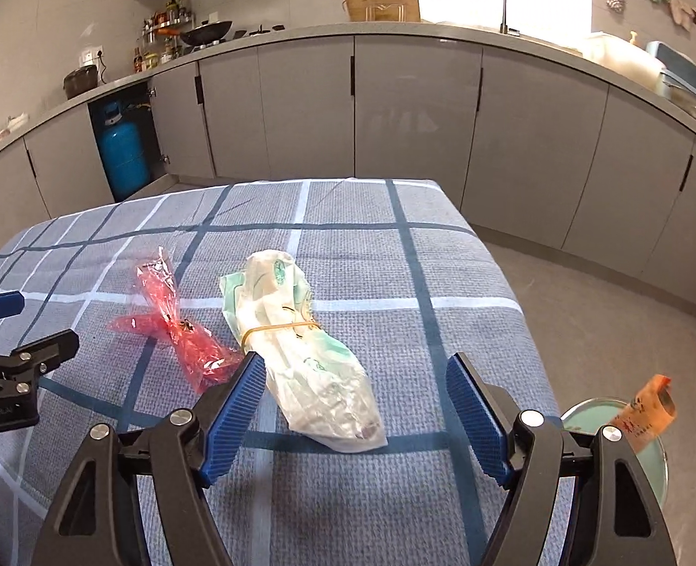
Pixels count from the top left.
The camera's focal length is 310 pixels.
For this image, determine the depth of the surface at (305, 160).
119.7 centimetres
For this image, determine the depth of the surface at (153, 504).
11.2 centimetres
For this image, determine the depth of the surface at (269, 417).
16.1 centimetres
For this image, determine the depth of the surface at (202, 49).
98.6 centimetres
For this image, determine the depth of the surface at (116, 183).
136.0 centimetres
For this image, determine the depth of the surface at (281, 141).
118.2 centimetres
